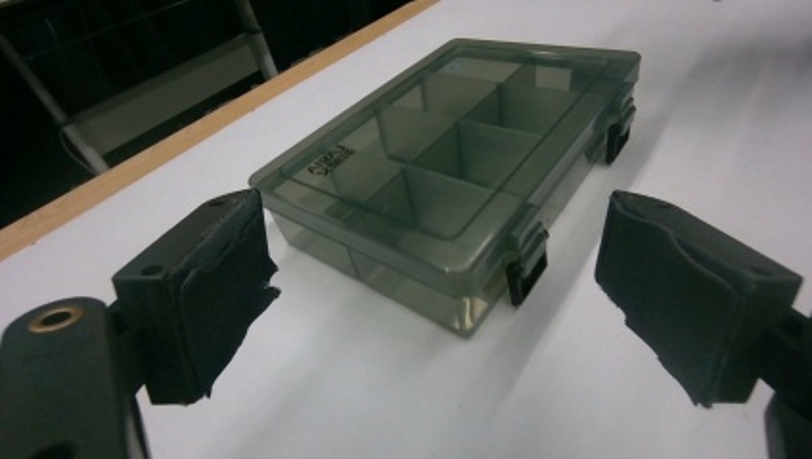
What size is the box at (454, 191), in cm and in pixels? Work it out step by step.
Actual size ≈ 19.9 cm
Edges: (340, 268), (636, 71)
Size in the image = √((636 - 340)² + (268 - 71)²) = 356 px
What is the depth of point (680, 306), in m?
0.074
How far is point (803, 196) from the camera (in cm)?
20.4
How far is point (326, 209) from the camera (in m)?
0.187
